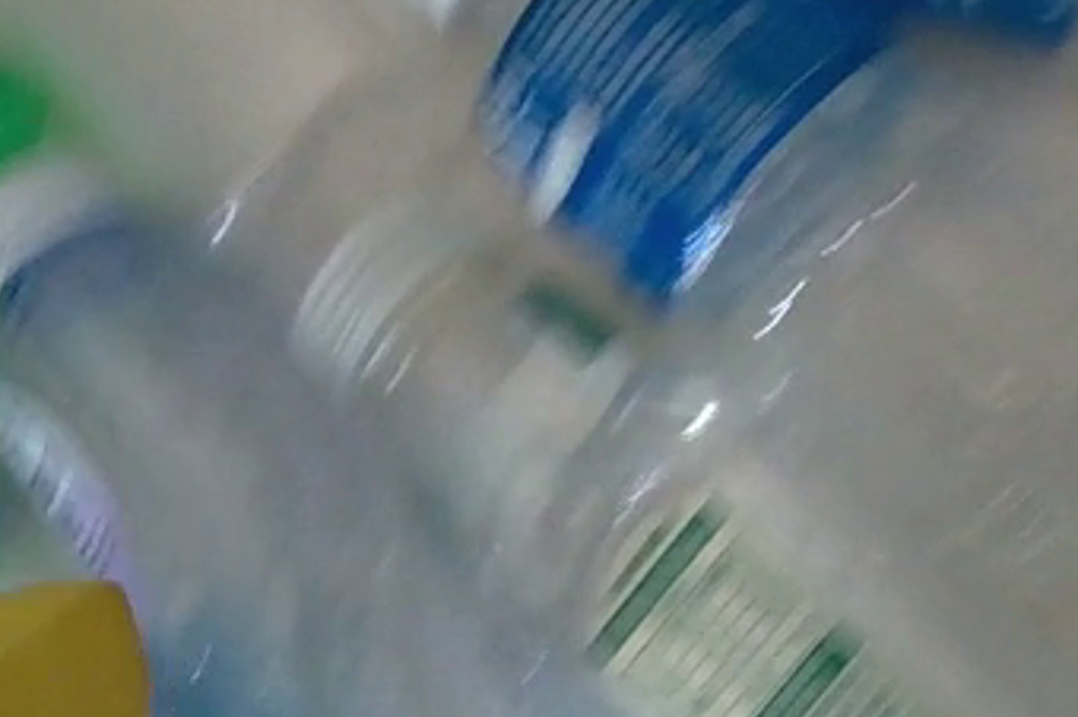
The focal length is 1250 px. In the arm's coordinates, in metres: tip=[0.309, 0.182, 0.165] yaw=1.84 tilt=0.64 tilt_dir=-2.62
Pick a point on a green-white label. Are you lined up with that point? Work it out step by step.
Green-white label: pixel (791, 661)
Spot straight below the gripper: (811, 513)
Error right in the picture: about -0.003 m
Error up in the picture: about -0.022 m
Picture right, in the arm's axes = (cos(yaw), sin(yaw)) = (cos(1.84), sin(1.84)) = (-0.266, 0.964)
Picture up, in the arm's axes = (-sin(yaw), cos(yaw)) = (-0.964, -0.266)
Move = error right * picture right + error up * picture up = -0.003 * (-0.266, 0.964) + (-0.022) * (-0.964, -0.266) = (0.022, 0.003) m
New position = tip + move = (0.309, 0.182) + (0.022, 0.003) = (0.331, 0.185) m
Distance to move = sqrt(0.022^2 + 0.003^2) = 0.022 m
Lined up (within 0.02 m)? 0.022 >= 0.02, so no
